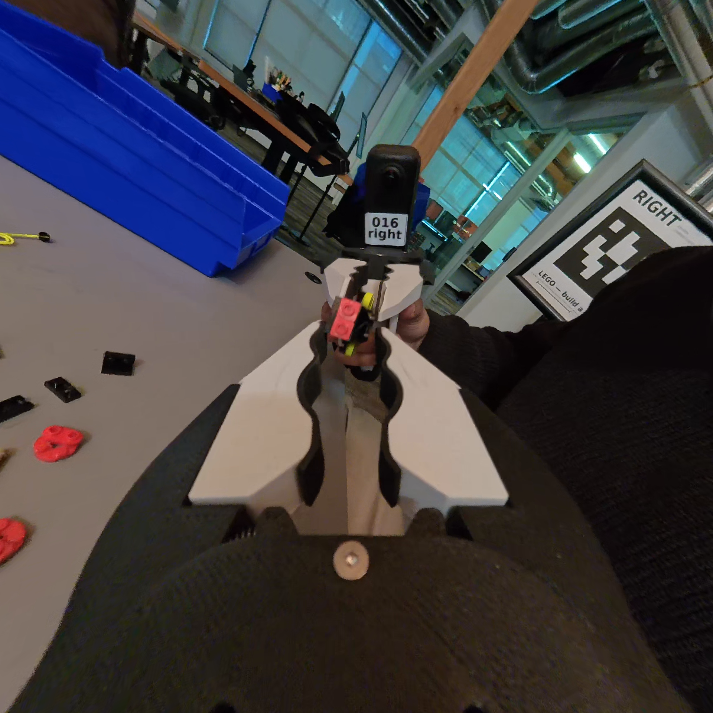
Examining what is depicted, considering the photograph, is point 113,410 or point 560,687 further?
point 113,410

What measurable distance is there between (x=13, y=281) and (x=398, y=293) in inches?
10.16

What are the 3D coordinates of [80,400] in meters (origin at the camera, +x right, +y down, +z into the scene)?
(-0.160, 0.025, 0.174)

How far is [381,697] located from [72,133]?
420 mm

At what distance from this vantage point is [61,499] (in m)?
0.139

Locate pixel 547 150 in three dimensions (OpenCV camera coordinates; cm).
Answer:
(205.9, -222.0, 323.0)

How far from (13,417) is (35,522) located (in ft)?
0.187

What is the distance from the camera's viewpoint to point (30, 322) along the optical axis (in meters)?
0.189

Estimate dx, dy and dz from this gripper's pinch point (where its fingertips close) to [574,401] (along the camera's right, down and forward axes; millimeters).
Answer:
(180, 51, 94)

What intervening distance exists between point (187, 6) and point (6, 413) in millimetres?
7391

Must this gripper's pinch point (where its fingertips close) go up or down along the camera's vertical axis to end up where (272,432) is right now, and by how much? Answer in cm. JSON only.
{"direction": "down", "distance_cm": 3.4}

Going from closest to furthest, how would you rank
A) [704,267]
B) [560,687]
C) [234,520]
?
1. [560,687]
2. [234,520]
3. [704,267]

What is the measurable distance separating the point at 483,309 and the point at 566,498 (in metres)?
3.127

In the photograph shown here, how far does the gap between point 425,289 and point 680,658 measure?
420.6 cm

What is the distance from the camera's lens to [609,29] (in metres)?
2.260

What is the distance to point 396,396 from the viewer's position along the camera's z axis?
99 millimetres

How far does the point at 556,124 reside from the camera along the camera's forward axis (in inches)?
127.13

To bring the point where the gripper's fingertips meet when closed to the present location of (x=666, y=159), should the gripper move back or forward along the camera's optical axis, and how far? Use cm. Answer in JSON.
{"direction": "forward", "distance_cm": 211.6}

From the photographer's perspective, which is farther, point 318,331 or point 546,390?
point 546,390

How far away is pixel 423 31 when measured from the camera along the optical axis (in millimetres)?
4237

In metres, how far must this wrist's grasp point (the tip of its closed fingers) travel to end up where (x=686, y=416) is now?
0.215

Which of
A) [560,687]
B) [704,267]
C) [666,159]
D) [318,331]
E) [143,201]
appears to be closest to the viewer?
[560,687]

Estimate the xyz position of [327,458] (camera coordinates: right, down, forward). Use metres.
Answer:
(-0.025, 0.086, 0.254)

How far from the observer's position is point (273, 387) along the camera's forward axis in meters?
0.094

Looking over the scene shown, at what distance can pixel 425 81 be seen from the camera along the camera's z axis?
4.491m

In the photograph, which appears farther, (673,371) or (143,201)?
(143,201)

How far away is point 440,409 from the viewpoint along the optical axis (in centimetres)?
8.6
